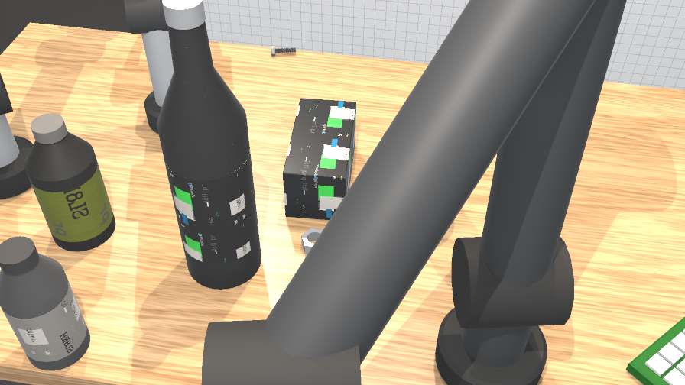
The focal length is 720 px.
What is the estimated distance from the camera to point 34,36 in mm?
1048

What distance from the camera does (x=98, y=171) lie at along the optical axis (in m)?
0.723

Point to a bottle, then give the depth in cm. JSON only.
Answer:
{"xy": [207, 157], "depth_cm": 60.0}

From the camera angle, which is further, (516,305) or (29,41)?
(29,41)

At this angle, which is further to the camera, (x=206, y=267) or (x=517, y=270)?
(x=206, y=267)

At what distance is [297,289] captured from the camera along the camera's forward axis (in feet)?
1.239

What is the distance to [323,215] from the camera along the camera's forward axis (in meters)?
0.786

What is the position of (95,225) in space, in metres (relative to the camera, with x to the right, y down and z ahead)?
(-0.255, 0.034, 0.743)

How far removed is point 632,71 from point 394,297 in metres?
1.126

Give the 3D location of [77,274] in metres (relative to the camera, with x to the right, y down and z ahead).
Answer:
(-0.269, 0.084, 0.734)

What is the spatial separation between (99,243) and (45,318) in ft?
0.538

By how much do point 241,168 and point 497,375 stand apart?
0.930 feet

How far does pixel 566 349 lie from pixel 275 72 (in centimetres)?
53.6

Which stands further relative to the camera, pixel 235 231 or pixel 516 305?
pixel 235 231

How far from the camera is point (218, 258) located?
0.689 m

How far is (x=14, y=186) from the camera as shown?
80.1cm

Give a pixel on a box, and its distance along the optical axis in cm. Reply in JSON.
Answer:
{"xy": [319, 158], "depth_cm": 76.4}

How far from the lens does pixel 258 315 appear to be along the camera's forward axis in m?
0.700

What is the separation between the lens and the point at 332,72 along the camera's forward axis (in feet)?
3.252
